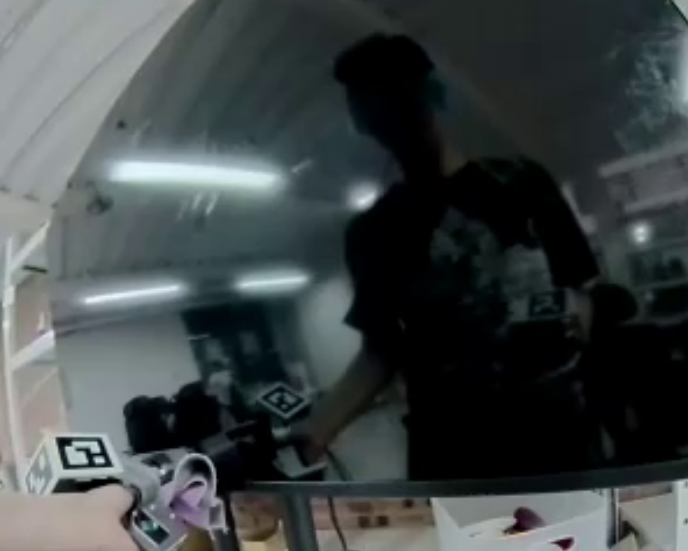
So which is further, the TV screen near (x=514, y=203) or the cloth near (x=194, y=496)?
The farther one is the cloth.
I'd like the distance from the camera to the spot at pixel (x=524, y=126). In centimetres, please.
Close to 23 cm.
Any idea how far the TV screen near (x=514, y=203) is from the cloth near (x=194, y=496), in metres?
The distance is about 0.44 m.
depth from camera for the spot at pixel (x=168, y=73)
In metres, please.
Somewhere near 0.51 m.
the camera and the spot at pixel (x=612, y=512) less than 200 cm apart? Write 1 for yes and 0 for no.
1
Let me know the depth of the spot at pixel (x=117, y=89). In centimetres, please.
The depth is 182 cm.
